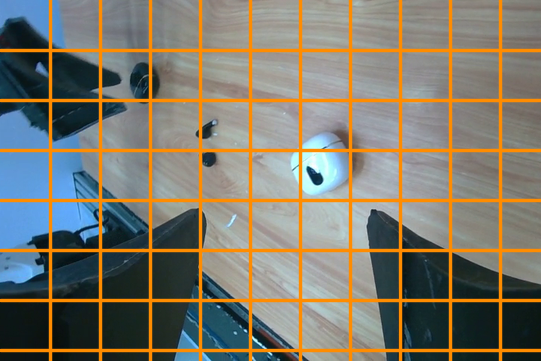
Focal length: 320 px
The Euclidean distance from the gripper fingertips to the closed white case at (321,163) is 11 centimetres.
